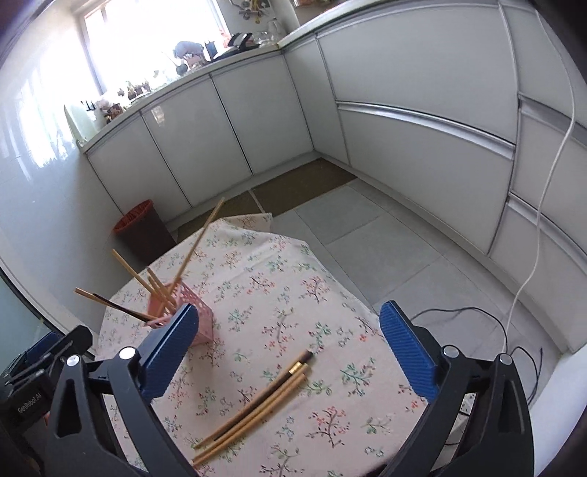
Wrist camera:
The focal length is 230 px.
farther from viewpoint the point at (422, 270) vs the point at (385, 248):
point at (385, 248)
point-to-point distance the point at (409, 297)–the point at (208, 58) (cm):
178
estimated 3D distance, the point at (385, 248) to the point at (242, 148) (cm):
90
